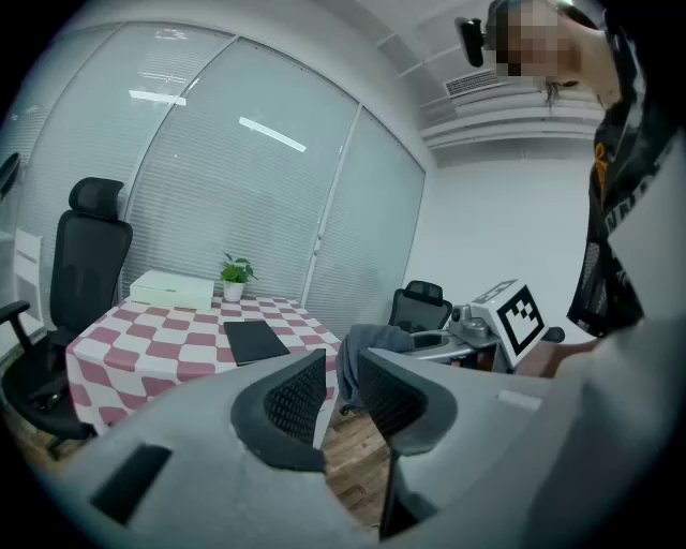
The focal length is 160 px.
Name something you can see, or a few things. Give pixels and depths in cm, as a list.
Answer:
- notebook (254, 341): 42.3 cm
- small potted plant (234, 280): 66.9 cm

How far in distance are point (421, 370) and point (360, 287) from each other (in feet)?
4.316

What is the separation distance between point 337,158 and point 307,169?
10.52 inches

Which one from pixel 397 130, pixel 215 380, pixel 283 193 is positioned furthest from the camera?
pixel 397 130

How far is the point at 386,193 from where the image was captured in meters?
1.365

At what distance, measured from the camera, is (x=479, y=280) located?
1248 millimetres

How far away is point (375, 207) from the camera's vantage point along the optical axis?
4.325 feet

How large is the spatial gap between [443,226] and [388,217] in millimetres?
668

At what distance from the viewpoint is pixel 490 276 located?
118.7 centimetres

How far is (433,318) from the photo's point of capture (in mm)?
1265

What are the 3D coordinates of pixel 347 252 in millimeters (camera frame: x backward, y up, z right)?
(-1229, 158, 33)

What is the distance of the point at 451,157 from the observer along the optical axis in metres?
1.619

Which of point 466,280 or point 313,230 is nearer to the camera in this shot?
point 313,230

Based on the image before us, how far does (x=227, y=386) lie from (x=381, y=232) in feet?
4.818

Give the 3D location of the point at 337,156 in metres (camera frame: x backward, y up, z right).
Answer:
(-1.007, 0.837, -0.045)

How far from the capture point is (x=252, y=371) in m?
0.071

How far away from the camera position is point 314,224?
1.024 m

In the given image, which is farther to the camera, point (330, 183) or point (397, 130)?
point (397, 130)
